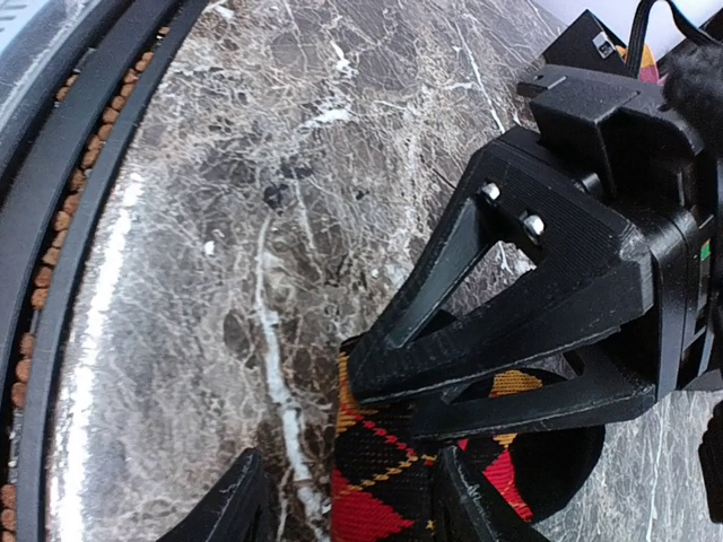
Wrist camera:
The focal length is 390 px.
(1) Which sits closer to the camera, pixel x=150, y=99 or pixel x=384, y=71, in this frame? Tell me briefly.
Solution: In the depth comparison of pixel x=150, y=99 and pixel x=384, y=71, the closer one is pixel x=150, y=99.
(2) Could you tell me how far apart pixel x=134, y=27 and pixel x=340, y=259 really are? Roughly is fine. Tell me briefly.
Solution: The 3D distance between pixel x=134, y=27 and pixel x=340, y=259 comes to 0.16 m.
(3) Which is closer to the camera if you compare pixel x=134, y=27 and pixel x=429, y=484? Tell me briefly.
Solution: Out of pixel x=134, y=27 and pixel x=429, y=484, closest to the camera is pixel x=429, y=484.
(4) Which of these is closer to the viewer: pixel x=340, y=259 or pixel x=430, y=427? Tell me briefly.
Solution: Of the two, pixel x=340, y=259 and pixel x=430, y=427, the one nearest the camera is pixel x=430, y=427.
